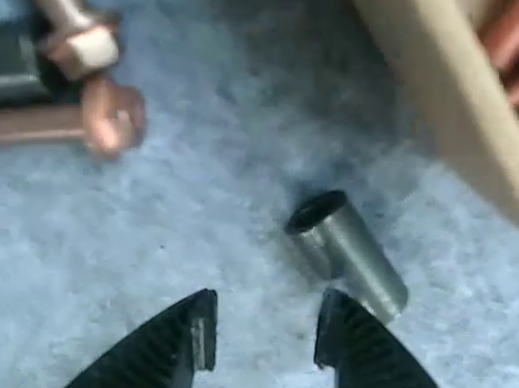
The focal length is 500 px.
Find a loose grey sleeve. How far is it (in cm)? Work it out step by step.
Position in the image: (348, 257)
Endpoints: (307, 200), (388, 322)
Size in pixels = √((388 - 307)² + (322 - 200)²) = 146 px
Physical size ≈ 3.8 cm
Depth = focal length · physical size / size in pixels = 500 · 3.8 / 146 = 13.0 cm
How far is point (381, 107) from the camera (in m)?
0.123
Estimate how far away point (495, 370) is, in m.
0.151
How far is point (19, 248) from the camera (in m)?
0.138
